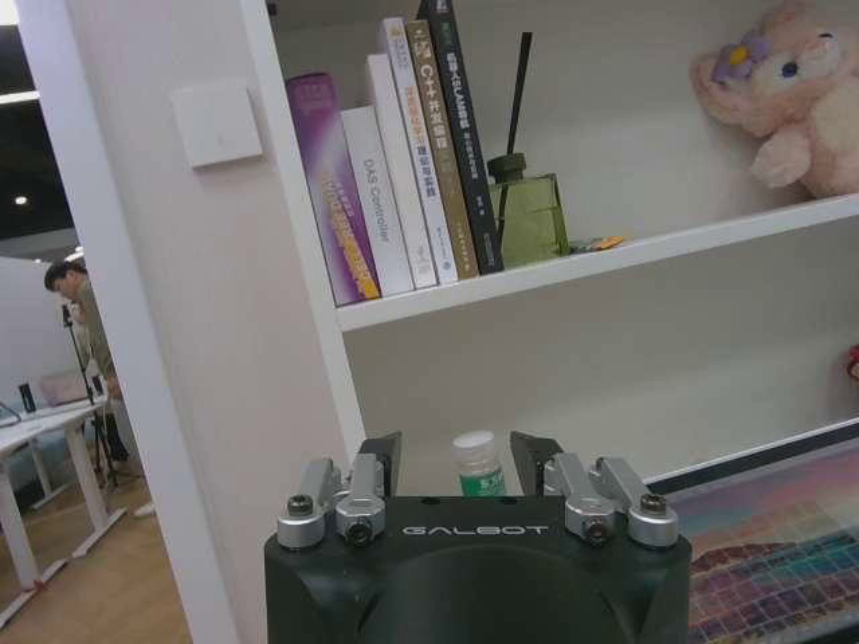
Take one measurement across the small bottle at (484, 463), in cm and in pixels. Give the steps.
Actual size ≈ 3.6 cm
Edges: (459, 469), (498, 461)
Size in pixels = √((498 - 459)² + (469 - 461)²) = 40 px
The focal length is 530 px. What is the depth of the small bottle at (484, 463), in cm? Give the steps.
Depth = focal length × actual size / size in pixels = 530 × 3.6 / 40 = 47.7 cm
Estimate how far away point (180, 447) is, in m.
0.631
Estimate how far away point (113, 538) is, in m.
2.829
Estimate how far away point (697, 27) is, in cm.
72.1
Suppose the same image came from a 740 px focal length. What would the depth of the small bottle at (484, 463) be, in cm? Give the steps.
Depth = focal length × actual size / size in pixels = 740 × 3.6 / 40 = 66.6 cm
